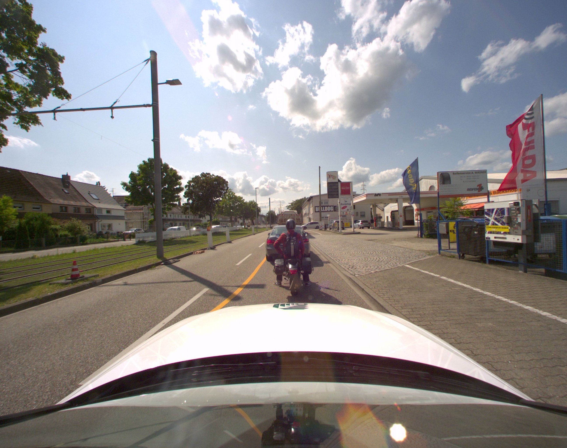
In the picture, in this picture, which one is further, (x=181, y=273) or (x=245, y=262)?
(x=245, y=262)

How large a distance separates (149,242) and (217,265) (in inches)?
705

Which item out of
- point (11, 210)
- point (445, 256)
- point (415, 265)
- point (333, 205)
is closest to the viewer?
point (415, 265)

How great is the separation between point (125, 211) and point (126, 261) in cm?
4585

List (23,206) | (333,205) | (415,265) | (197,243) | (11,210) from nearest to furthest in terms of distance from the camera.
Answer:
(415,265)
(197,243)
(11,210)
(23,206)
(333,205)

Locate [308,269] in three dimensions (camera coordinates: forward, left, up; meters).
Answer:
(4.39, -0.44, -0.96)

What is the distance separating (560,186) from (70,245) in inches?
1956

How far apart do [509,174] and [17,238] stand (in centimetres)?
4030

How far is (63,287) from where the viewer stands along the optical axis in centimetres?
548

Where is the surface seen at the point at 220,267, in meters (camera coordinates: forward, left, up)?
(7.76, 2.46, -1.60)

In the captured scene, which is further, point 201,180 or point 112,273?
point 201,180

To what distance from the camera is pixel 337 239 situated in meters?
17.1

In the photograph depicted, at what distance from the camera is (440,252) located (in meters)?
8.24

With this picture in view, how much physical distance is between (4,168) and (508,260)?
50.2 meters

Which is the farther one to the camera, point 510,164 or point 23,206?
point 23,206

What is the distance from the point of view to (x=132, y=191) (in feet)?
74.9

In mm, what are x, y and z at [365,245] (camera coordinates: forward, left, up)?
(12208, -4496, -1291)

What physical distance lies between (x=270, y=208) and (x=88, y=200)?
44093mm

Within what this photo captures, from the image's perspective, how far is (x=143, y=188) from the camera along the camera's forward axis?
22733 millimetres

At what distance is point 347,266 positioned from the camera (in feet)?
23.2

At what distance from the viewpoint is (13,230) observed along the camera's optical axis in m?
21.5

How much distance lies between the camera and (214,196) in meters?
40.2

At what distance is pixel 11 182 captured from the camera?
27743 mm
